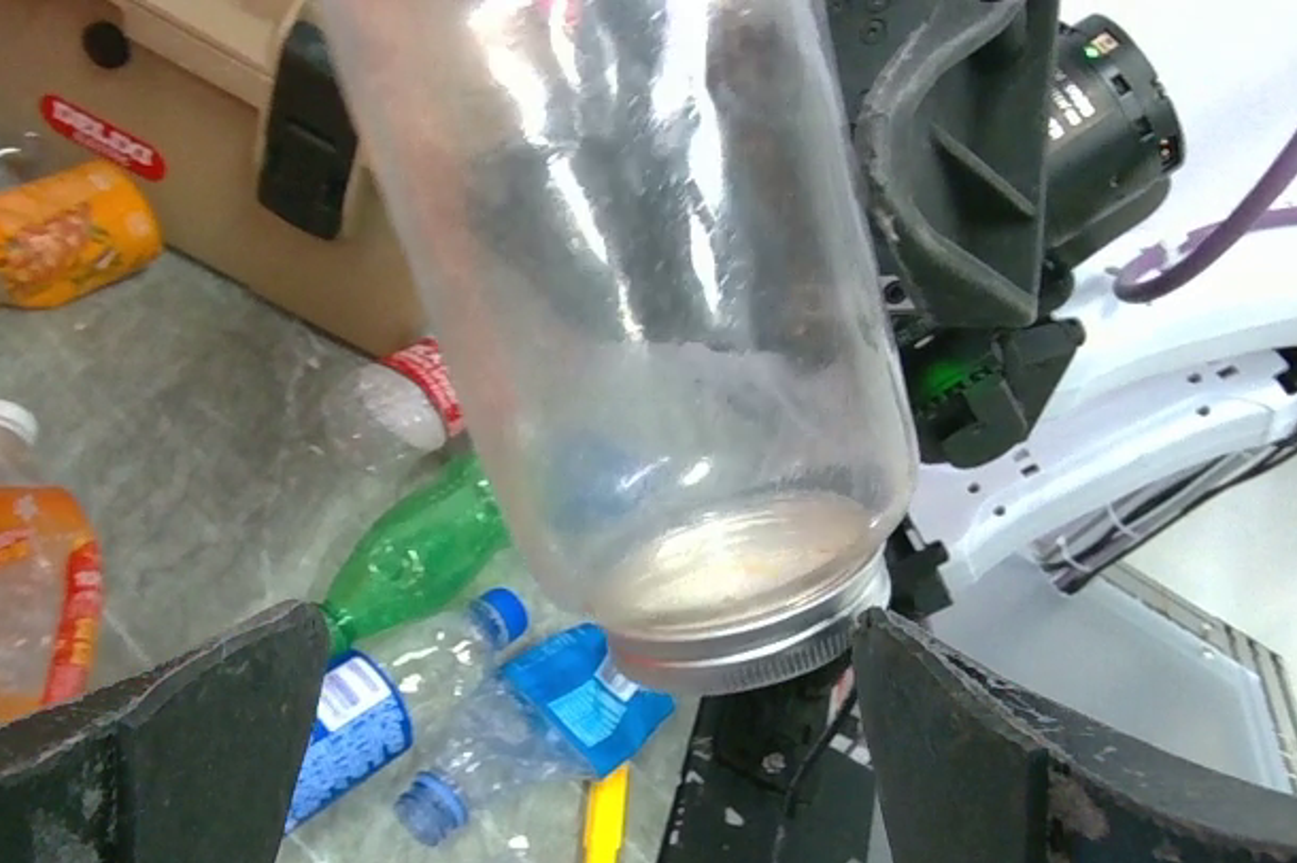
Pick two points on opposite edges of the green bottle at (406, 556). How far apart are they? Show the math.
True size ~ 6.0 cm
Edges: (378, 519), (445, 607)
Size in the image = sqrt((445 - 378)**2 + (607 - 519)**2) = 111 px
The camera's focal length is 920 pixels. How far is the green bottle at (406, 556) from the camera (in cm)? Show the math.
Distance = focal length * true size / size in the image = 920 * 6.0 / 111 = 49.7 cm
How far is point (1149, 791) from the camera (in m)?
0.076
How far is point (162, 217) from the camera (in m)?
0.578
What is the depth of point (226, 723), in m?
0.113
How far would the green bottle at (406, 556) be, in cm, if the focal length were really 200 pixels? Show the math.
Distance = focal length * true size / size in the image = 200 * 6.0 / 111 = 10.8 cm
